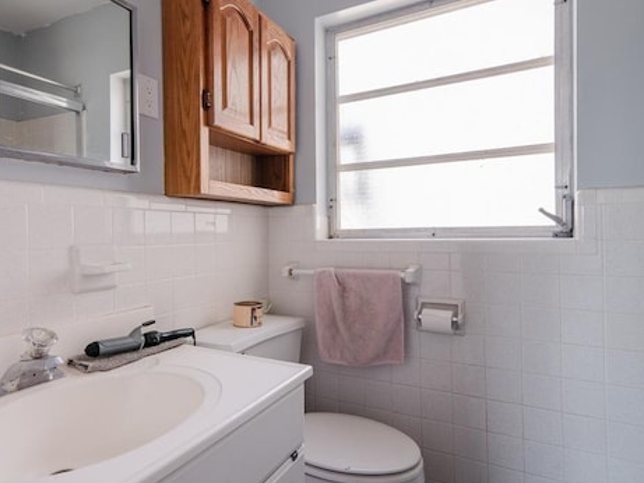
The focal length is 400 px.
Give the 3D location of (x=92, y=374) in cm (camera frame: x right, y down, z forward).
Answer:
(-54, 31, 90)

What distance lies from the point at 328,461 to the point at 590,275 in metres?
1.00

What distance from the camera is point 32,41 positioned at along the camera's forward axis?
2.94 feet

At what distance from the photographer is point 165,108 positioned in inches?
49.7

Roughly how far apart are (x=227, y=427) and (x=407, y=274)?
969mm

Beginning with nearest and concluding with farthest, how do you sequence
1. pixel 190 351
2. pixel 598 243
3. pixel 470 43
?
pixel 190 351
pixel 598 243
pixel 470 43

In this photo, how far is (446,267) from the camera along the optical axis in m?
1.51

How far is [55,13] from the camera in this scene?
0.94 m

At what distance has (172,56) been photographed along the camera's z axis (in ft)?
4.10

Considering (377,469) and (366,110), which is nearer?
(377,469)

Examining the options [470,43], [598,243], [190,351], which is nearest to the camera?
[190,351]

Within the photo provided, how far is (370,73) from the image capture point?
1.77 meters

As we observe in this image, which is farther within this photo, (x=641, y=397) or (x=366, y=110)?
(x=366, y=110)

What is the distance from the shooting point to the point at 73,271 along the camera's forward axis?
38.7 inches

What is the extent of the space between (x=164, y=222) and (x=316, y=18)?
1132mm

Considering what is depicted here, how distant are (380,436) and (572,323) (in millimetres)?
722

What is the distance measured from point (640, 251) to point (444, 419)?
33.2 inches

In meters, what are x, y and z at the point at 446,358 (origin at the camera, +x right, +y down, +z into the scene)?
(0.45, 0.43, 1.53)

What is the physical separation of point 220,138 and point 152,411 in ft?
3.08

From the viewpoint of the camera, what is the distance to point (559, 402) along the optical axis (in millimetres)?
1386

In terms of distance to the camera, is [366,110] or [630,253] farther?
[366,110]

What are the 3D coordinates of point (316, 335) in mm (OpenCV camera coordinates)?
(-31, 403, 1722)

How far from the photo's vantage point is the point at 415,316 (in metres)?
1.52
